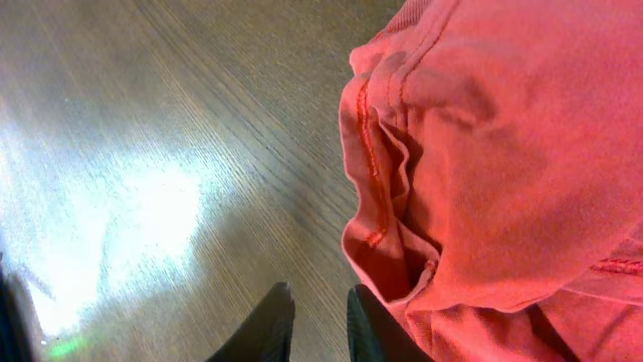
[INFO] the stitched hem @ column 364, row 131 depth (from camera) (meters): 0.150
[INFO] the stitched hem @ column 364, row 131 left-right relation to gripper: right
[INFO] Image-frame vertical shift to point the fingers at the stitched hem @ column 364, row 131: up
